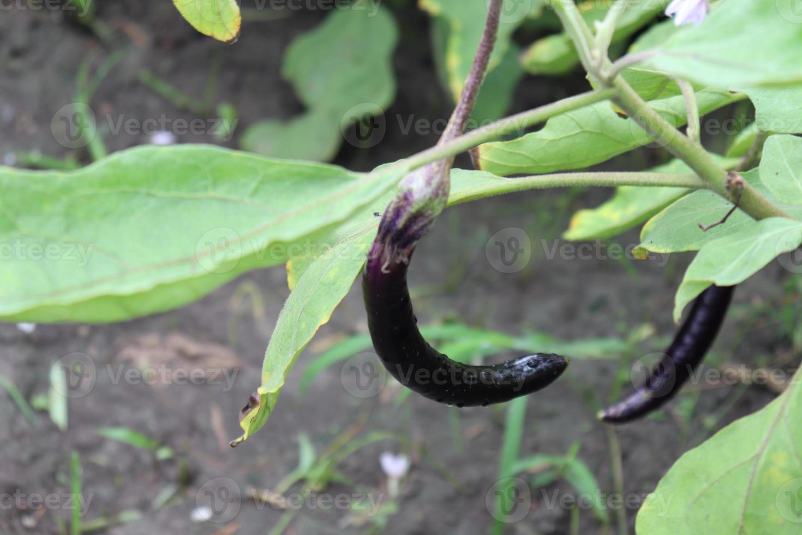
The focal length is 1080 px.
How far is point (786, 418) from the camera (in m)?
0.628
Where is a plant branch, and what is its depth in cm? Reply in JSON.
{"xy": [585, 181], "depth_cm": 56.6}
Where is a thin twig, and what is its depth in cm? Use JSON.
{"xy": [730, 186], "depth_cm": 56.2}
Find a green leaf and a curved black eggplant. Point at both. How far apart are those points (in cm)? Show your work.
Green leaf: pixel (584, 136), depth ≈ 64.7 cm
Curved black eggplant: pixel (436, 364), depth ≈ 60.2 cm
Gap across the image ≈ 16.0 cm
Depth gap = 64.7 − 60.2 = 4.5 cm
Total distance = √(gap across the image² + depth gap²) = √(16.0² + 4.5²) = 16.6 cm
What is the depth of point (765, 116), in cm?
63.1
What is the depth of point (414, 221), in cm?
52.3
